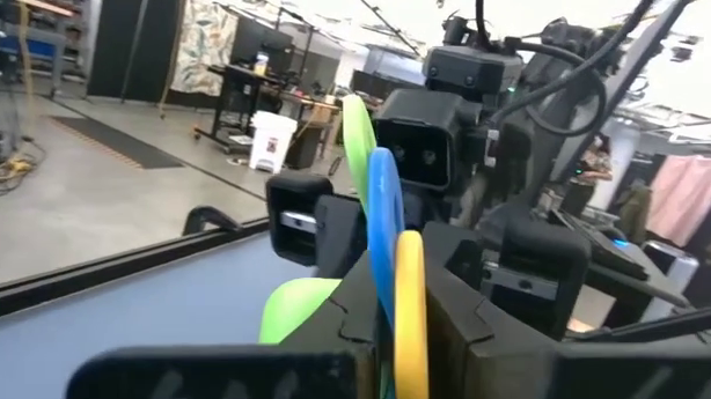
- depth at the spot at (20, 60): 313.4 centimetres
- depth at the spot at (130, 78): 542.8 centimetres
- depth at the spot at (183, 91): 579.4 centimetres
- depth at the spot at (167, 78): 569.2 centimetres
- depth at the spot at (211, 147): 495.2 centimetres
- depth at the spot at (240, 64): 492.3 centimetres
